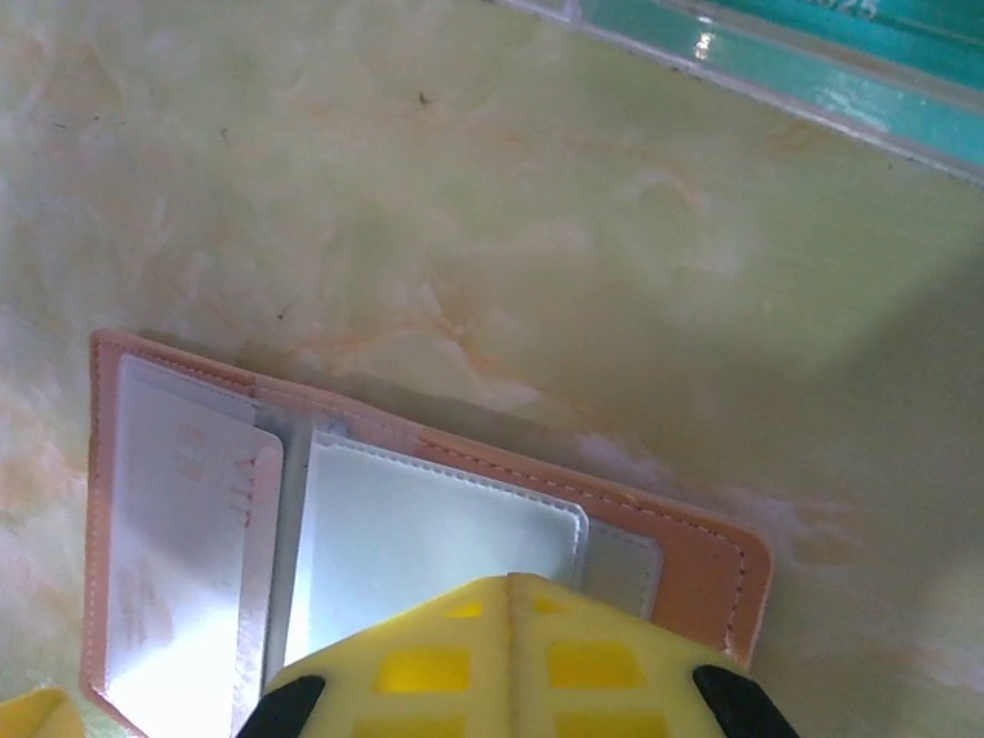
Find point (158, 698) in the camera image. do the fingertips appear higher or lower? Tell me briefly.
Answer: In the camera image, the fingertips appear higher than point (158, 698).
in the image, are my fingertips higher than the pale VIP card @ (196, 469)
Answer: No.
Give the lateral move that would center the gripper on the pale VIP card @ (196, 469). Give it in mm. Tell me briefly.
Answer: From here, 69 mm left.
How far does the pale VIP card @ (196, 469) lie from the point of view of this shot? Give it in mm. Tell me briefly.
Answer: Roughly 132 mm from the viewpoint.
